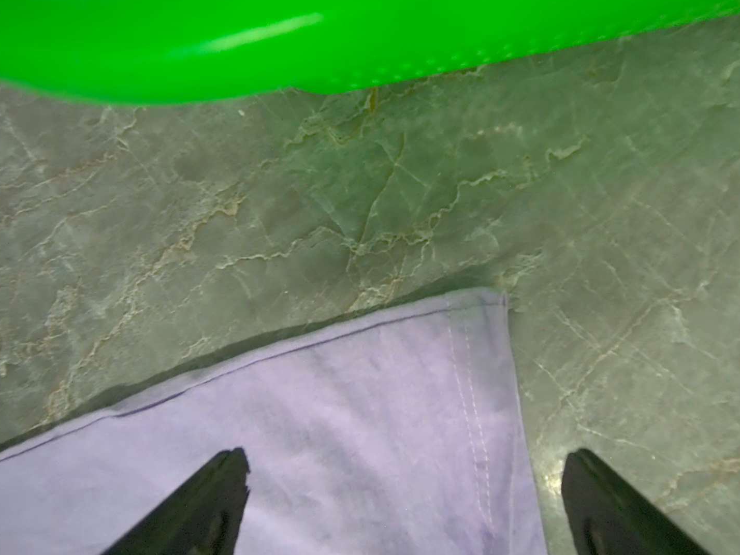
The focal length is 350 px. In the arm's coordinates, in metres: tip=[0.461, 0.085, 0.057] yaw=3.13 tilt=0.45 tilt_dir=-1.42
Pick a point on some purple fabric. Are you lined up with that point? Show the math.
Purple fabric: pixel (372, 416)
Going straight down, the gripper lands at: (415, 404)
Offset right in the image ≈ -0.018 m
Offset up in the image ≈ -0.006 m
Image right, in the arm's axes = (cos(yaw), sin(yaw)) = (cos(3.13), sin(3.13)) = (-1.000, 0.012)
Image up, in the arm's axes = (-sin(yaw), cos(yaw)) = (-0.012, -1.000)
Move = offset right × image right + offset up × image up = -0.018 × (-1.000, 0.012) + (-0.006) × (-0.012, -1.000) = (0.018, 0.006) m
New position = tip + move = (0.461, 0.085) + (0.018, 0.006) = (0.479, 0.091) m
Distance to move = √(0.018² + 0.006²) = 0.019 m
Lined up (within 0.02 m)? 0.019 < 0.02, so yes
